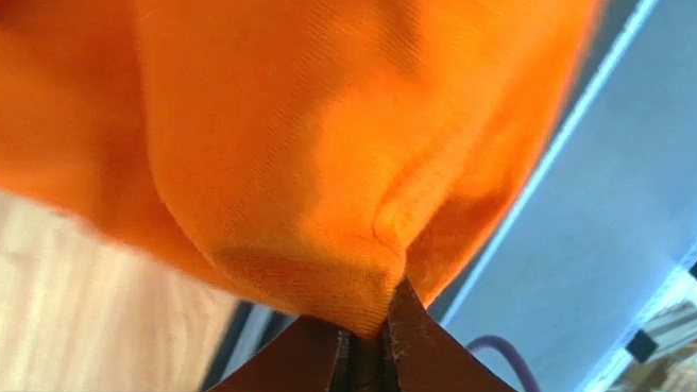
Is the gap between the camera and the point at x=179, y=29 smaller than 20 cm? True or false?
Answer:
True
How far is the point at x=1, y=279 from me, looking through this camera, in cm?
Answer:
Somewhere near 21 cm.
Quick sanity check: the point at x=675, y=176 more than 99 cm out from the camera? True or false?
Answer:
False
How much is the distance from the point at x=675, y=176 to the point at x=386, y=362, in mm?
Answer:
The distance is about 435 mm.
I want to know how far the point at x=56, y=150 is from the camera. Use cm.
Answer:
Roughly 15 cm from the viewpoint.
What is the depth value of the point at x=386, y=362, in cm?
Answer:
Depth: 9 cm.
